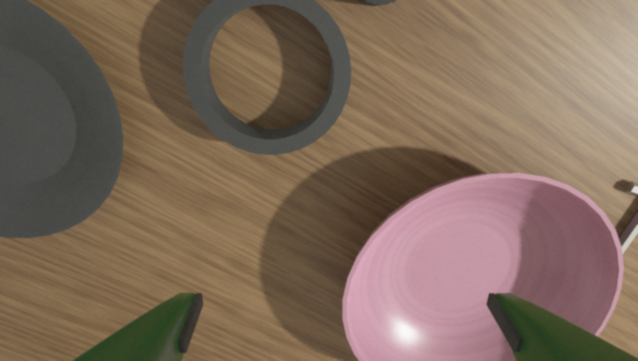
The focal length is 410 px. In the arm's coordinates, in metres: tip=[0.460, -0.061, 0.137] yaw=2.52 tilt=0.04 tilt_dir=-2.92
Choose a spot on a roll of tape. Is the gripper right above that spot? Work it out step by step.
Roll of tape: at (236, 126)
Where the gripper would land: (318, 130)
Gap right in the image: about -0.052 m
Gap up in the image: about 0.007 m
Image right, in the arm's axes = (cos(yaw), sin(yaw)) = (cos(2.52), sin(2.52)) = (-0.813, 0.582)
Image up, in the arm's axes = (-sin(yaw), cos(yaw)) = (-0.582, -0.813)
Move = gap right * image right + gap up * image up = -0.052 * (-0.813, 0.582) + 0.007 * (-0.582, -0.813) = (0.038, -0.036) m
Target = tip + move = (0.460, -0.061) + (0.038, -0.036) = (0.498, -0.097) m
Distance to move = sqrt(0.038^2 + (-0.036)^2) = 0.052 m
Lined up (within 0.02 m)? 0.052 >= 0.02, so no
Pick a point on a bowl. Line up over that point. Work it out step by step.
Bowl: at (475, 257)
Where the gripper would land: (318, 130)
Gap right in the image: about 0.120 m
Gap up in the image: about -0.099 m
Image right, in the arm's axes = (cos(yaw), sin(yaw)) = (cos(2.52), sin(2.52)) = (-0.813, 0.582)
Image up, in the arm's axes = (-sin(yaw), cos(yaw)) = (-0.582, -0.813)
Move = gap right * image right + gap up * image up = 0.120 * (-0.813, 0.582) + (-0.099) * (-0.582, -0.813) = (-0.040, 0.150) m
Target = tip + move = (0.460, -0.061) + (-0.040, 0.150) = (0.420, 0.089) m
Distance to move = sqrt((-0.040)^2 + 0.150^2) = 0.155 m
Lined up before the move (within 0.02 m)? 0.155 >= 0.02, so no
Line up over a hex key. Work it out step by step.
Hex key: at (633, 222)
Where the gripper would land: (318, 130)
Gap right in the image: about 0.235 m
Gap up in the image: about -0.069 m
Image right, in the arm's axes = (cos(yaw), sin(yaw)) = (cos(2.52), sin(2.52)) = (-0.813, 0.582)
Image up, in the arm's axes = (-sin(yaw), cos(yaw)) = (-0.582, -0.813)
Move = gap right * image right + gap up * image up = 0.235 * (-0.813, 0.582) + (-0.069) * (-0.582, -0.813) = (-0.151, 0.193) m
Target = tip + move = (0.460, -0.061) + (-0.151, 0.193) = (0.309, 0.132) m
Distance to move = sqrt((-0.151)^2 + 0.193^2) = 0.245 m
Lined up before the move (within 0.02 m)? 0.245 >= 0.02, so no
